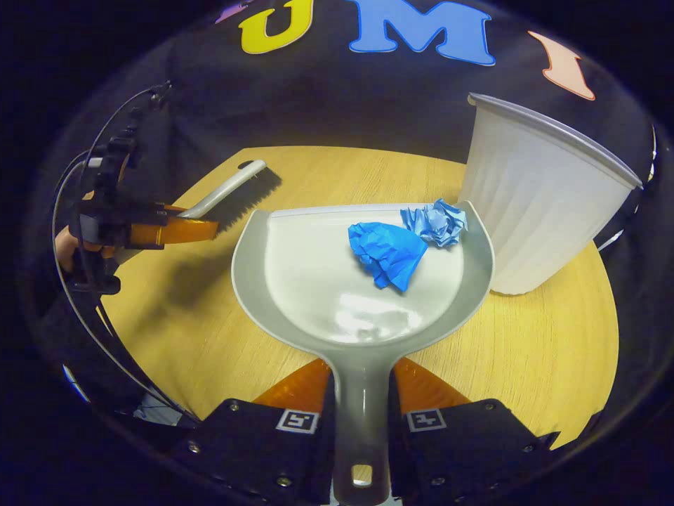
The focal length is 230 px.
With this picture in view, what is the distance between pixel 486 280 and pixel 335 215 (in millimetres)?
140

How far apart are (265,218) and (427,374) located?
19.7 centimetres

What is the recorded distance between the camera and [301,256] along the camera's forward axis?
0.190 metres

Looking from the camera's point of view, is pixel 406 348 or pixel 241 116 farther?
pixel 241 116

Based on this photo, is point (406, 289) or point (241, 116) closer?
point (406, 289)

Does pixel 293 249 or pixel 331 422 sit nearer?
pixel 331 422

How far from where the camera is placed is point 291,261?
18.9 cm

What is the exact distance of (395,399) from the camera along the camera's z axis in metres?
0.081

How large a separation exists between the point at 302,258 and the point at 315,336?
7.4 cm

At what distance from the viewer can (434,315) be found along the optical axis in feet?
0.476

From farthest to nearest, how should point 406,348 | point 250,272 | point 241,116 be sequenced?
point 241,116, point 250,272, point 406,348

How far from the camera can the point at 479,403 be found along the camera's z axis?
0.058 m

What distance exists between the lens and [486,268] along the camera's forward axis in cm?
13.3

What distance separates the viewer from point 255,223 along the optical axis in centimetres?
19.5

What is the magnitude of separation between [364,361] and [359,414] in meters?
0.038

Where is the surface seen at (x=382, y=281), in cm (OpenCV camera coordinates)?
(3.4, 2.4, 16.4)

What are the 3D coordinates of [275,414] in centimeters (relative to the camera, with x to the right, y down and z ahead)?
(-2.7, 7.1, 6.4)

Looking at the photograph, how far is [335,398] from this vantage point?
9.4 centimetres

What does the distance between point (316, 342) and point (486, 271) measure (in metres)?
0.132

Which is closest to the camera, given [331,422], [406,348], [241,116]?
[331,422]

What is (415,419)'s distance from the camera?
0.058 m

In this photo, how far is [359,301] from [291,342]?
0.062 meters

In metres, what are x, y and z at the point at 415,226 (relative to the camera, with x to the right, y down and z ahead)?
(0.065, -0.026, 0.179)
